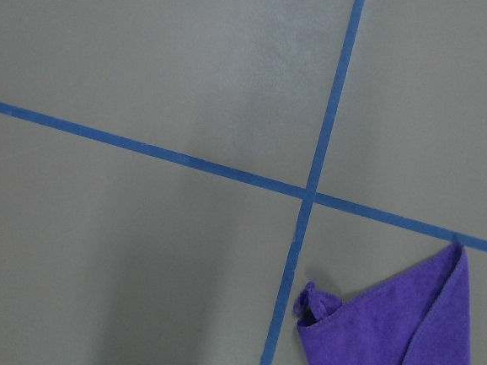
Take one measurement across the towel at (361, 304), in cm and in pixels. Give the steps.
True size ≈ 14.7 cm
Endpoints: (295, 304), (468, 304)
Size in the image = 468 − 295 = 173 px
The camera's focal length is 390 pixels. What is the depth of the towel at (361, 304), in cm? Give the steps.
Depth = focal length × true size / size in the image = 390 × 14.7 / 173 = 33.1 cm
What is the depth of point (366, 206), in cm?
35.1
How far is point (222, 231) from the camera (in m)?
0.344
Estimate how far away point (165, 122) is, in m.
0.359
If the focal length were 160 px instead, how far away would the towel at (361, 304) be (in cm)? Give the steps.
Depth = focal length × true size / size in the image = 160 × 14.7 / 173 = 13.6 cm
